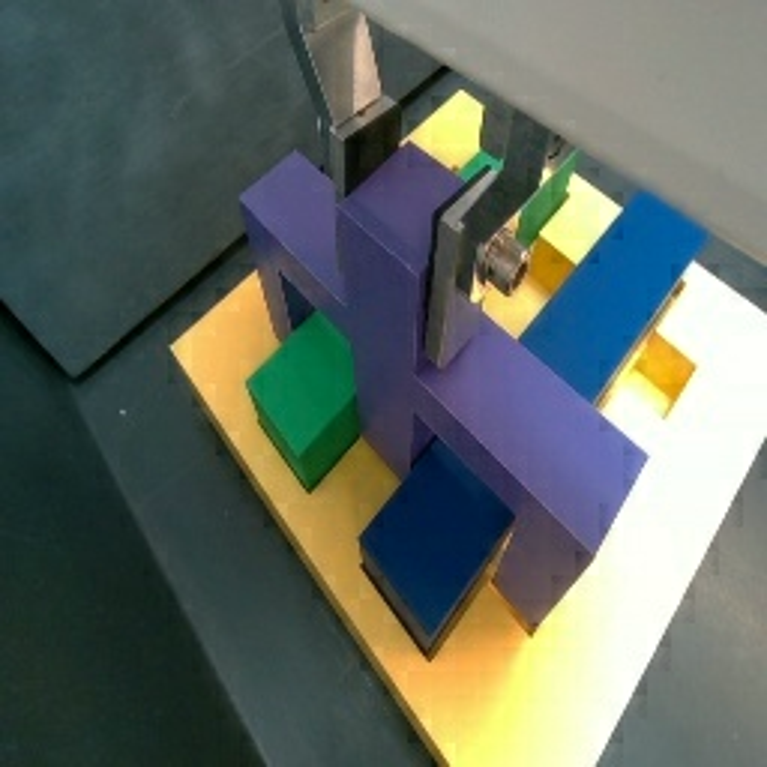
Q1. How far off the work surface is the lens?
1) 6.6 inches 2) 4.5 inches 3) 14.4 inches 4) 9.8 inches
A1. 4

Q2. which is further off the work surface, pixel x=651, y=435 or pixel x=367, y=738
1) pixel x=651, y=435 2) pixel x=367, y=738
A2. 1

